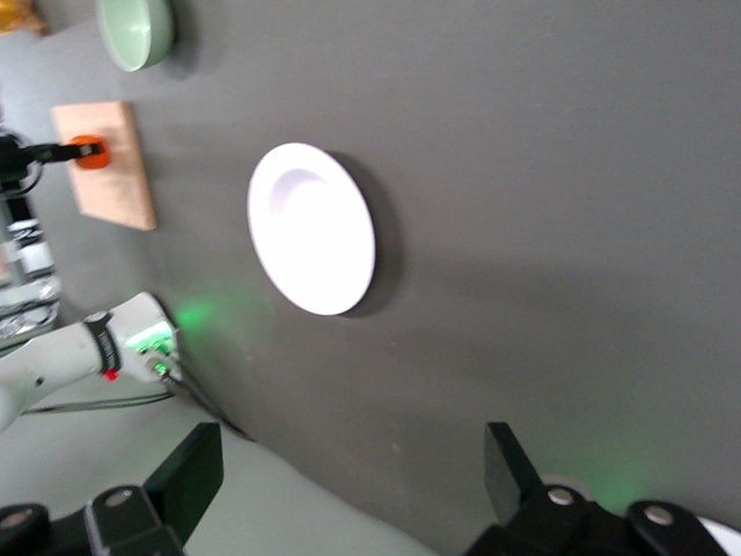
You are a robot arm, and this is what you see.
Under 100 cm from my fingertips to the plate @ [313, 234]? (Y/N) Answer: Y
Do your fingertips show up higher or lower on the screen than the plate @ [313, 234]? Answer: lower
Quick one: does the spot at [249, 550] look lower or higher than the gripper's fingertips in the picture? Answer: lower
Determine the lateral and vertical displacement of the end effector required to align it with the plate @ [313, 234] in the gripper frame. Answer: left 6.5 cm, then up 6.9 cm
